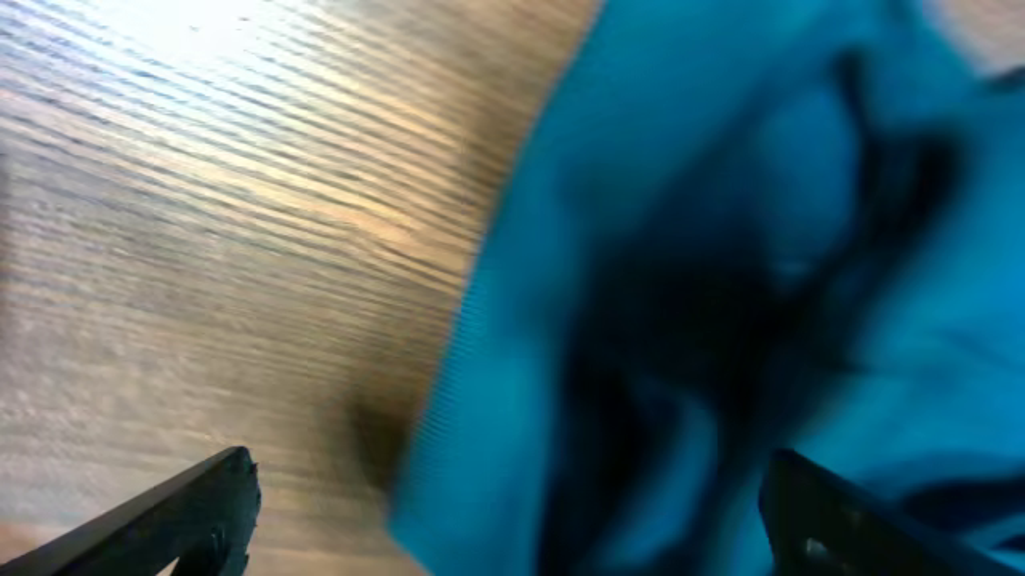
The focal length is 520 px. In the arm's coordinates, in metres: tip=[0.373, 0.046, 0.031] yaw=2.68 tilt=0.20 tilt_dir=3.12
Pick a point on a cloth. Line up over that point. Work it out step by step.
Cloth: pixel (745, 293)
Going straight down, the gripper lands at: (478, 356)
Error right in the picture ≈ 0.074 m
Error up in the picture ≈ 0.013 m
Picture right, in the arm's axes = (cos(yaw), sin(yaw)) = (cos(2.68), sin(2.68)) = (-0.895, 0.445)
Picture up, in the arm's axes = (-sin(yaw), cos(yaw)) = (-0.445, -0.895)
Move = error right * picture right + error up * picture up = 0.074 * (-0.895, 0.445) + 0.013 * (-0.445, -0.895) = (-0.072, 0.021) m
Target = tip + move = (0.373, 0.046) + (-0.072, 0.021) = (0.301, 0.067) m
Distance to move = sqrt((-0.072)^2 + 0.021^2) = 0.075 m
Already lined up (within 0.02 m)? 0.075 >= 0.02, so no
